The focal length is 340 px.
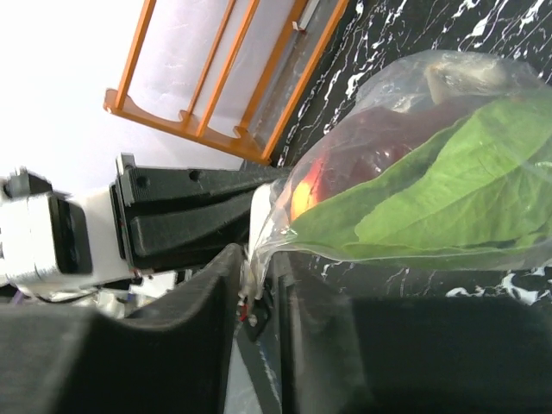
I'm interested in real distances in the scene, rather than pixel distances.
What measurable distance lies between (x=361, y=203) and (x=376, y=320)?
0.130 m

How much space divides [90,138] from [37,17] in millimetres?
216

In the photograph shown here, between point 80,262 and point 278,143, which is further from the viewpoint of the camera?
point 278,143

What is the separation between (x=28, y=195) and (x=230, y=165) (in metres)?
0.672

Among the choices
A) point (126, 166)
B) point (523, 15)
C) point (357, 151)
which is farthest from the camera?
point (523, 15)

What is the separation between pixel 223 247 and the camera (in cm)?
23.3

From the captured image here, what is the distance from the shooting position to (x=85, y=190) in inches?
29.05

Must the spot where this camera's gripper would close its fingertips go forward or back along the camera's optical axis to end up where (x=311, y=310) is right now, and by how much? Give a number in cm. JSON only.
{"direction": "back", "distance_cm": 7.6}

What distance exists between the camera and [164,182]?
0.682ft

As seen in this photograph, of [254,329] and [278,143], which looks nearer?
[254,329]

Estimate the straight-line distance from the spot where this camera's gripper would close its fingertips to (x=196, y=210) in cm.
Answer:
7.6

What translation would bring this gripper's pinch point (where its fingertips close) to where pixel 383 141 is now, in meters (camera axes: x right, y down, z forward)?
(0.063, -0.052, 0.024)

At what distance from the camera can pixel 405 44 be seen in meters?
0.443

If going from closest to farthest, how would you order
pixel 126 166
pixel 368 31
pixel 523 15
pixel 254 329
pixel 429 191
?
pixel 429 191
pixel 126 166
pixel 523 15
pixel 368 31
pixel 254 329

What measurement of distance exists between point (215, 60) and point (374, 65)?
0.318 m

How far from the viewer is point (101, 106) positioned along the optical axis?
0.663 metres

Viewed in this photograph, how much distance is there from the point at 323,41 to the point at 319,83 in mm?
67

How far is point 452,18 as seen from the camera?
1.279 ft

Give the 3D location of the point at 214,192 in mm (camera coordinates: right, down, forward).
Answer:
(-39, -11, 215)

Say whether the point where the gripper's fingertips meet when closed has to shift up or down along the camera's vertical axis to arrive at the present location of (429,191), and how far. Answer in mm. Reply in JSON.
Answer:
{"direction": "up", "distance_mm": 25}

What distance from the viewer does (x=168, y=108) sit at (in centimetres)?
71.7

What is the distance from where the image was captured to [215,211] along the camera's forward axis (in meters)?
0.213

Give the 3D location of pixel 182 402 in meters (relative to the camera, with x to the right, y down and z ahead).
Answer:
(-0.019, 0.039, 0.068)

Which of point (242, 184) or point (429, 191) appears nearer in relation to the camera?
point (429, 191)

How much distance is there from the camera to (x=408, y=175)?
15.6 centimetres

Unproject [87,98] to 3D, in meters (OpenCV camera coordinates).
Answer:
(-0.364, -0.215, 0.648)

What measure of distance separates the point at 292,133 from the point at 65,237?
502 millimetres
